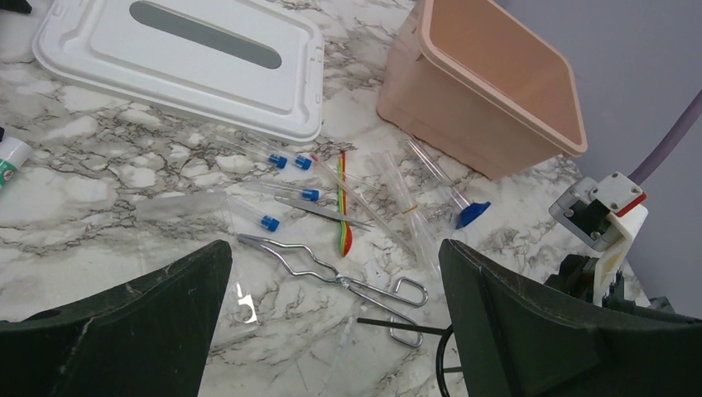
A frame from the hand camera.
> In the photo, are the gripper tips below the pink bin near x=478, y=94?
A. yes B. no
A. yes
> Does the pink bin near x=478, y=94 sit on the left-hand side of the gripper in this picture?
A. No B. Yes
A. No
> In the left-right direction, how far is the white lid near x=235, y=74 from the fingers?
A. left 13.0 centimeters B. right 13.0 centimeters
A. left 13.0 centimeters
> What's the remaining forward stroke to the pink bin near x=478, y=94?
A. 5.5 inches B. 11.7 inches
B. 11.7 inches
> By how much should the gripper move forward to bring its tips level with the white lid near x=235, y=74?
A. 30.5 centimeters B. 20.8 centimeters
A. 30.5 centimeters
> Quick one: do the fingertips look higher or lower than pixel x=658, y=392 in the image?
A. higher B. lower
A. higher
